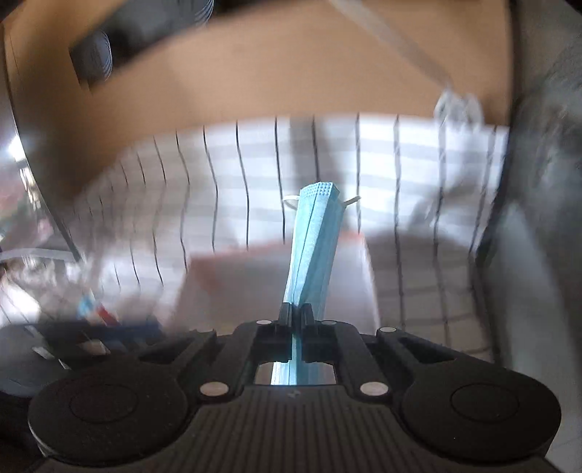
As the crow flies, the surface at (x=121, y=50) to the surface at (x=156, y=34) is 5.4 cm.
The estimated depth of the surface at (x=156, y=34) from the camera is 19.8 cm.
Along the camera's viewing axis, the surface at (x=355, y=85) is 22.3 cm out.
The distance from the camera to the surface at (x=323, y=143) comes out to 27.5 cm.
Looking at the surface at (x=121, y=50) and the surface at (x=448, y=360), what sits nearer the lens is the surface at (x=448, y=360).
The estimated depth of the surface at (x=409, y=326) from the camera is 25.2 cm.
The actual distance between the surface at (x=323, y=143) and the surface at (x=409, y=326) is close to 21.0 cm.
